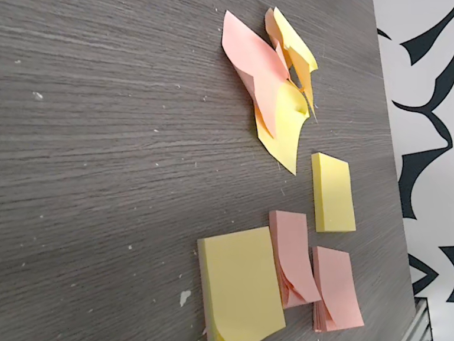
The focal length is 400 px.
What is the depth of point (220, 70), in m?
0.299
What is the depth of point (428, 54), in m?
0.707
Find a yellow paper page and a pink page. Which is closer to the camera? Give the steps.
Yellow paper page: pixel (329, 169), depth ≈ 42.7 cm
Pink page: pixel (286, 223), depth ≈ 34.5 cm
Compare the depths: 34.5 < 42.7
Closer: pink page
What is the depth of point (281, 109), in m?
0.346
